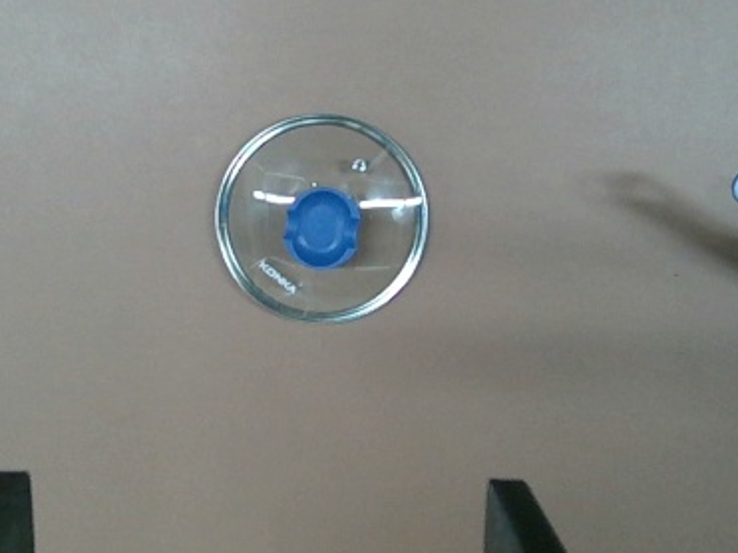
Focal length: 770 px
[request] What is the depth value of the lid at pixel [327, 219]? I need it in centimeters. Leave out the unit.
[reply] 57.6
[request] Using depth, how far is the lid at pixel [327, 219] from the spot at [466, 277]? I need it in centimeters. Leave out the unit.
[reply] 14.3
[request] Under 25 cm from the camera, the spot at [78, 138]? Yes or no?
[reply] No.
